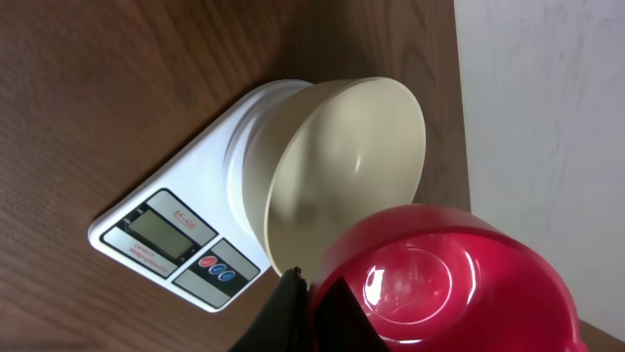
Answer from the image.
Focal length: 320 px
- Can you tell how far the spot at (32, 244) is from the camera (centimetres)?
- 20.1 centimeters
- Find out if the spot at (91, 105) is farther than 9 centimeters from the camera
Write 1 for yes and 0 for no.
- 1
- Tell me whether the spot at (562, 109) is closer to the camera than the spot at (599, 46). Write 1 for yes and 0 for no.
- 0
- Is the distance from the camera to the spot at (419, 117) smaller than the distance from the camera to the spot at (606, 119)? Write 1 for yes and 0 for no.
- 1
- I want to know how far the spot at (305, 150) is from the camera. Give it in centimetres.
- 27.3 centimeters
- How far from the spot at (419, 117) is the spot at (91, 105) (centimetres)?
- 23.2 centimeters
